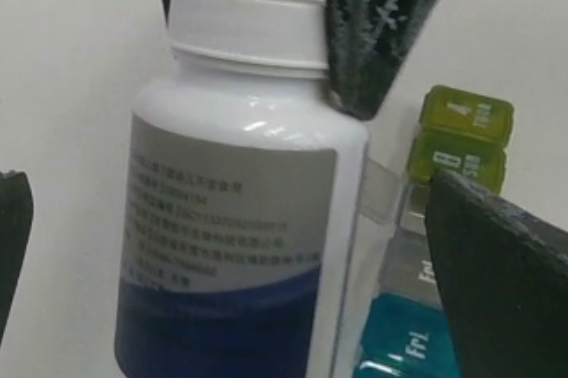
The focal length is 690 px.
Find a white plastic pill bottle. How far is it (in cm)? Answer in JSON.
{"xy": [244, 159], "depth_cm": 12.6}
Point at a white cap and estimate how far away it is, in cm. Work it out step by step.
Pixel: (270, 30)
Opposite edges: (170, 20), (323, 37)
Span in pixels = sqrt((323 - 170)^2 + (37 - 20)^2) = 154 px
Physical span: about 3.1 cm
Distance from the camera = focal length * physical span / span in pixels = 690 * 3.1 / 154 = 13.9 cm
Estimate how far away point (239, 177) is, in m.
0.126
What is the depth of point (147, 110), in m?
0.138
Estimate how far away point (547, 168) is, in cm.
33.7
